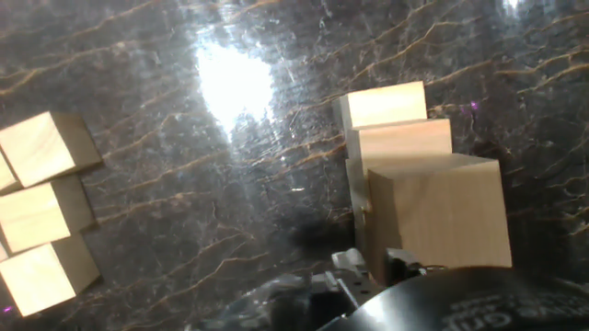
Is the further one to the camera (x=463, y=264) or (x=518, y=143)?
(x=518, y=143)

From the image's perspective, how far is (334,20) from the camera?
38.0 centimetres

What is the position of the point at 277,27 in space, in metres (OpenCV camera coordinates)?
(-0.021, -0.129, 0.380)

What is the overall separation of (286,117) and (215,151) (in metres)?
0.074

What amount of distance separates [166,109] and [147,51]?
0.054 metres

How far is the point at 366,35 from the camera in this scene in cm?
38.2

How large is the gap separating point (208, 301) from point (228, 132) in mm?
165

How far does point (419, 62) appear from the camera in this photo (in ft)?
1.266

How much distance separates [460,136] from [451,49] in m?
0.081

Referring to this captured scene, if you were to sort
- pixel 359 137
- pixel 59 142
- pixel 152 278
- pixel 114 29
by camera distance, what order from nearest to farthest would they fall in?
pixel 359 137
pixel 59 142
pixel 114 29
pixel 152 278

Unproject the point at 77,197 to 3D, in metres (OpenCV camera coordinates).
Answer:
(-0.201, 0.026, 0.379)

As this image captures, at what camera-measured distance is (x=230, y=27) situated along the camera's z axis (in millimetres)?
379

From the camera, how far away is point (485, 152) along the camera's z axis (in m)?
0.397

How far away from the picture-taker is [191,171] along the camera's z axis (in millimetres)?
392

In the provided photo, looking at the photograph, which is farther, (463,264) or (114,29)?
(114,29)

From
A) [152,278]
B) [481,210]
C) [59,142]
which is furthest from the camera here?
[152,278]

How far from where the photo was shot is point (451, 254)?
0.225 m

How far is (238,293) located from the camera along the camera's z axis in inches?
16.00

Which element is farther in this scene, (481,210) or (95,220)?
(95,220)

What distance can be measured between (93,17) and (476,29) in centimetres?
34.7

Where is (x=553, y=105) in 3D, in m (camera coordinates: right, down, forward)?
(0.238, -0.059, 0.393)

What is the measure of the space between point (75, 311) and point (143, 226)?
0.106 m

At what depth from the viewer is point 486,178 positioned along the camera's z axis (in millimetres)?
222
